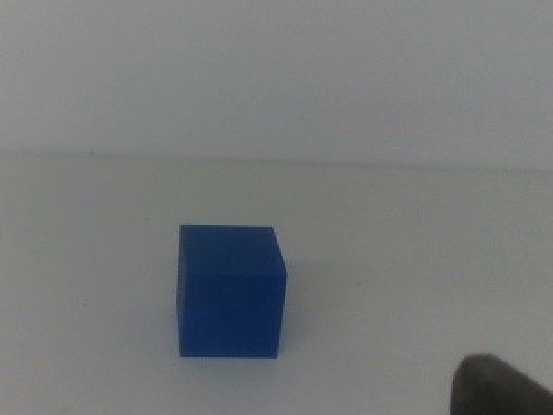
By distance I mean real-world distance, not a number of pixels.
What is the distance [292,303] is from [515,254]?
0.167 meters

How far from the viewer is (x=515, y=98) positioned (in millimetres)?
644

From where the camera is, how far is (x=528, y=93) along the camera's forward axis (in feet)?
2.112

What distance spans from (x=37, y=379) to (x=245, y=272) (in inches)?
4.40

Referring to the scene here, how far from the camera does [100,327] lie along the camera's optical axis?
0.424 metres

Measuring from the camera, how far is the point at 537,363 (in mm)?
441

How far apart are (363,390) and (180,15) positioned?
0.305 metres

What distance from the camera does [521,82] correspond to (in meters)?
0.638

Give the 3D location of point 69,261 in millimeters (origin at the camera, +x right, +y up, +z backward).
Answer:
(-123, -33, -480)

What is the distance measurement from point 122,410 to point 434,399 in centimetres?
15.0

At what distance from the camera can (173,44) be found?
589 mm

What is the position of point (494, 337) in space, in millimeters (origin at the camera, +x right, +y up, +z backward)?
(116, -70, -459)

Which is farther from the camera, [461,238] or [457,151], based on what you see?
[457,151]

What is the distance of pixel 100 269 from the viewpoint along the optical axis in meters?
0.475

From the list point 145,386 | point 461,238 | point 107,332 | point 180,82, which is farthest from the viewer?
point 180,82

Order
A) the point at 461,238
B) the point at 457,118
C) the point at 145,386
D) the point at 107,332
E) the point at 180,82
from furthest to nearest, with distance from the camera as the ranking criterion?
the point at 457,118
the point at 180,82
the point at 461,238
the point at 107,332
the point at 145,386

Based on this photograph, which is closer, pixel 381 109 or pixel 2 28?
pixel 2 28

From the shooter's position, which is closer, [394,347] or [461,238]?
[394,347]

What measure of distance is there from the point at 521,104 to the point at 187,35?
10.13 inches

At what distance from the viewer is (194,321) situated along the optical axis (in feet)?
1.310

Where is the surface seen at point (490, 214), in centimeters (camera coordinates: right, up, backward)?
(14.9, -0.5, -60.1)

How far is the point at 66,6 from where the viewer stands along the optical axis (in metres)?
0.565

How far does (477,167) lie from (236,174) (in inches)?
7.56
